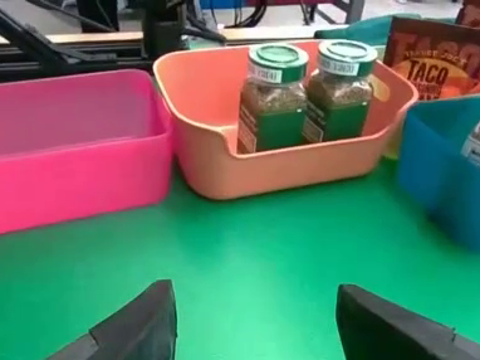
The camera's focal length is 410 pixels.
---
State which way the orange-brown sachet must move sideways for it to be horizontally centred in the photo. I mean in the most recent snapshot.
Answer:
left
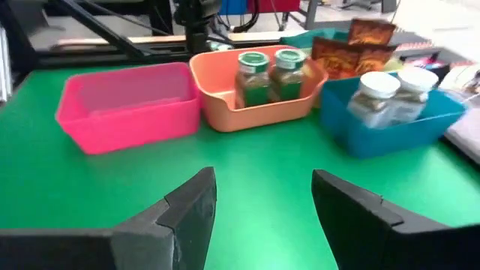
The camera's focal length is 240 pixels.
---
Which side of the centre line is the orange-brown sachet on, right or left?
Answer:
right
